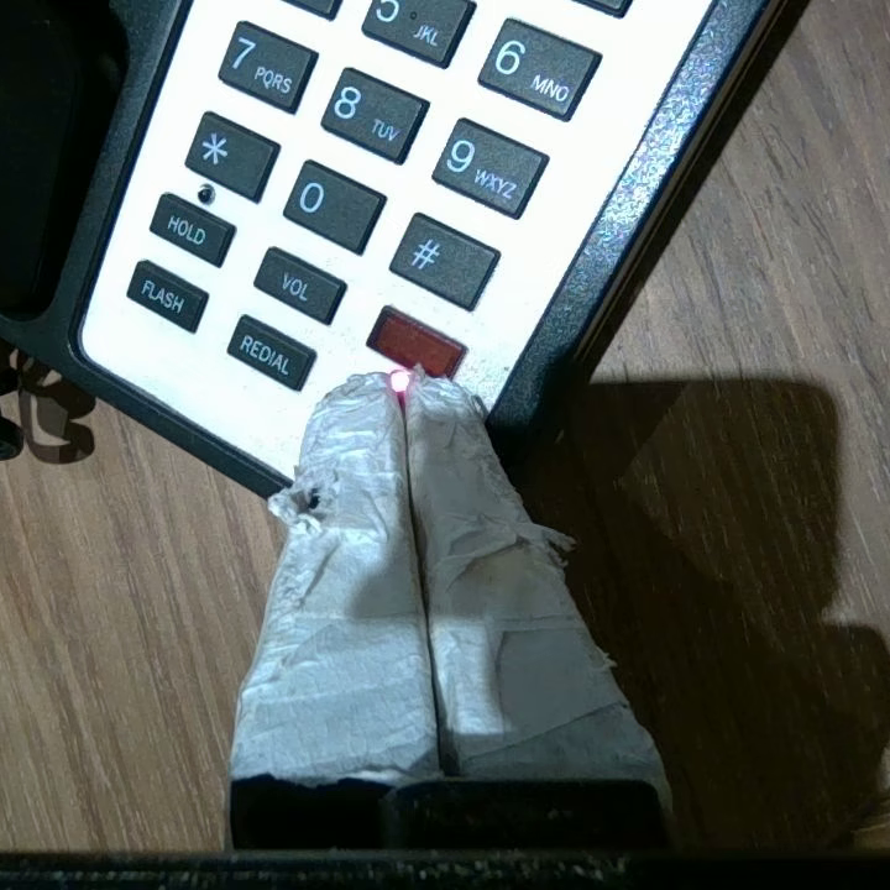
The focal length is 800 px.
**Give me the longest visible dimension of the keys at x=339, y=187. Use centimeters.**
1.5

